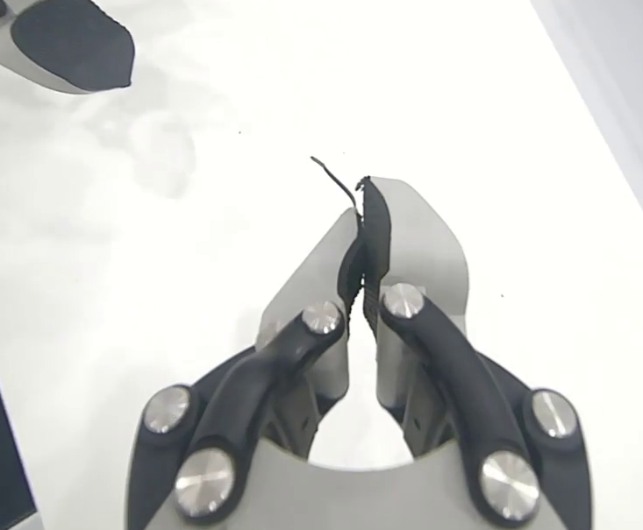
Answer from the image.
Query: Which sits closer to the camera, pixel (x=532, y=464) or pixel (x=283, y=243), in this frame?
Result: Pixel (x=532, y=464)
Query: Does pixel (x=363, y=172) appear closer to the camera than pixel (x=31, y=289) in this picture? (yes/no)
Result: No
Query: Depth check: which is nearer the camera, pixel (x=346, y=49) or pixel (x=22, y=334)?
Result: Pixel (x=22, y=334)
Query: please estimate depth for pixel (x=621, y=361)
Result: 36.6 centimetres
Query: I'd like to know the distance between pixel (x=22, y=334) and pixel (x=532, y=464).
Result: 30.5 centimetres
